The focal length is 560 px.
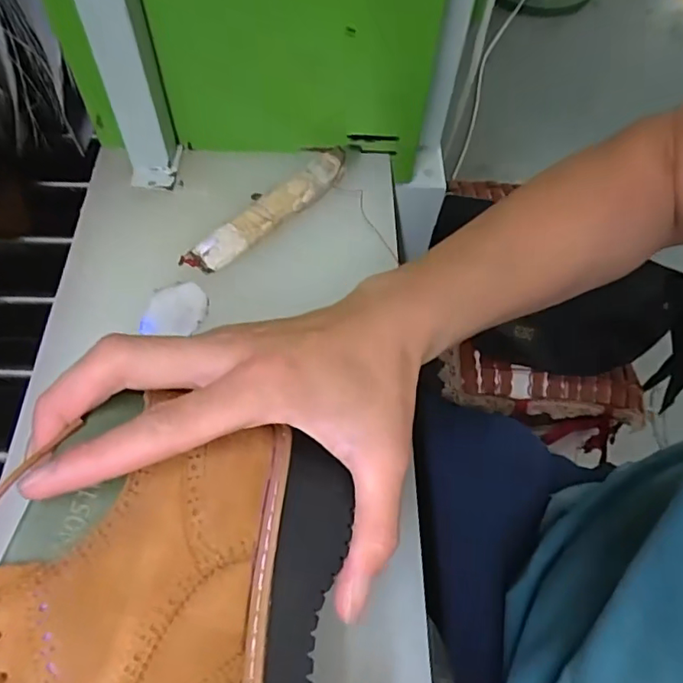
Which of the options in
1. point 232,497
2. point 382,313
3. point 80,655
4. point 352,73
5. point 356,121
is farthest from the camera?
point 356,121

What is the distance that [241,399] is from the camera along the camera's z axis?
0.739 feet

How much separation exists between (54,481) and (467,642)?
41.5 centimetres

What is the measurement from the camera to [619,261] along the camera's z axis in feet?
1.184

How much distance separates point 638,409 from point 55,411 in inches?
24.45

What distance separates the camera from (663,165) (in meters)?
0.350

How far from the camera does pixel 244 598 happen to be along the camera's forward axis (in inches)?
8.47

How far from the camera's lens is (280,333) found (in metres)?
0.249

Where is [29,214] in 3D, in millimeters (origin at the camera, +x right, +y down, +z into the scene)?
(-290, -118, 521)

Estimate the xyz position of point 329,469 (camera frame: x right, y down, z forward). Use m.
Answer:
(-0.006, 0.058, 0.252)

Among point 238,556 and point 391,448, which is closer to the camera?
point 238,556

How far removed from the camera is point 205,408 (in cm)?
21.9

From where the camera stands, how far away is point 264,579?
8.51 inches

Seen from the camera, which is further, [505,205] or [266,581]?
[505,205]

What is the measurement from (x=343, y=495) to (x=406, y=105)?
44.2 centimetres

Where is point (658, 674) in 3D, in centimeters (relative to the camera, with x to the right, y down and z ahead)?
(13.3, 14.0, 23.3)

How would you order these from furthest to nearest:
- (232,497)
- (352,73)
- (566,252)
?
(352,73) → (566,252) → (232,497)

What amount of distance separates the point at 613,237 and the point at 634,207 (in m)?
0.025

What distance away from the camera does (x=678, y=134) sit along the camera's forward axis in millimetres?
348

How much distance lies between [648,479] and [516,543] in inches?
6.35

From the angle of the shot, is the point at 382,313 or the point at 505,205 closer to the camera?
the point at 382,313

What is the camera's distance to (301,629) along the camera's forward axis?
209mm

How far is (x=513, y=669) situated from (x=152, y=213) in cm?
40.5
